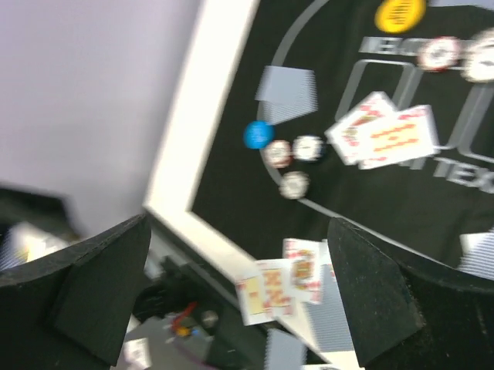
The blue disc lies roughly 393 mm from the fingertips.
